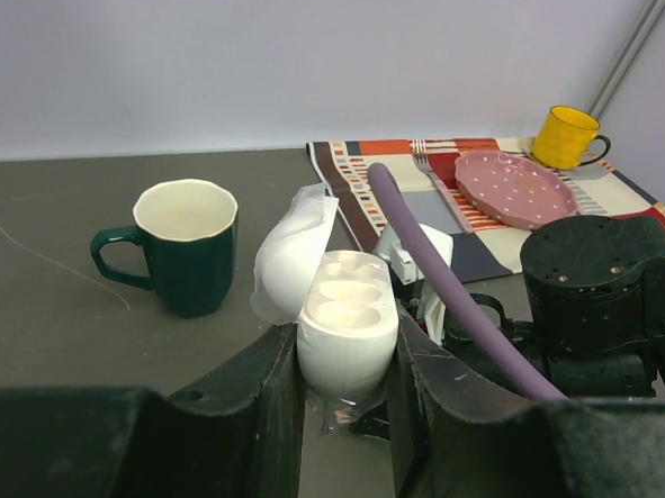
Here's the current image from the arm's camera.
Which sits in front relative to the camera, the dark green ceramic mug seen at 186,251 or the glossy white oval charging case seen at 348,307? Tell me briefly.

The glossy white oval charging case.

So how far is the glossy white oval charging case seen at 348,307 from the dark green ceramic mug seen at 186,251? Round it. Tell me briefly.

~27 centimeters

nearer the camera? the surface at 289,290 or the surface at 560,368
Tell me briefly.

The surface at 289,290 is closer.

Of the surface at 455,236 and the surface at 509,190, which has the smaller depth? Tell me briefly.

That would be the surface at 455,236.

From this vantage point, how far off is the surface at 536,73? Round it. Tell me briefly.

81 centimeters from the camera.

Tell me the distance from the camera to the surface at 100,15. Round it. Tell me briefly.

I'd estimate 52 centimeters.

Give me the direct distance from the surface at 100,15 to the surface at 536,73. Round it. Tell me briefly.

About 72 centimeters, straight-line.

